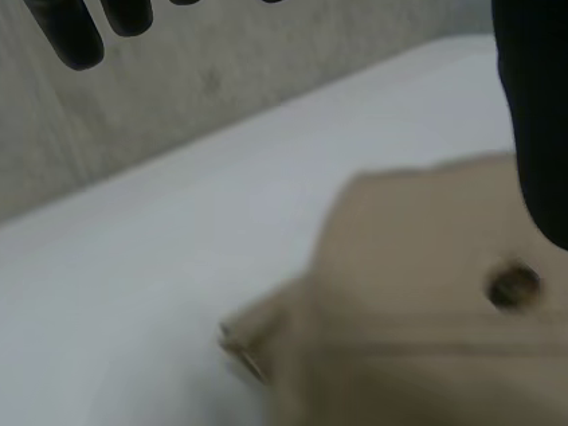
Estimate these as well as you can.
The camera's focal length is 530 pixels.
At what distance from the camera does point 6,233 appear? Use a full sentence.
Seen from the camera, point 6,233 lies at a depth of 62.0 centimeters.

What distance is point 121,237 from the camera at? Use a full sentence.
The z-distance from the camera to point 121,237 is 49.4 centimeters.

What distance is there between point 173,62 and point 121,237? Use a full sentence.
The 3D distance between point 173,62 and point 121,237 comes to 31.8 centimeters.

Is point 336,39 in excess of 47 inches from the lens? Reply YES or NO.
NO

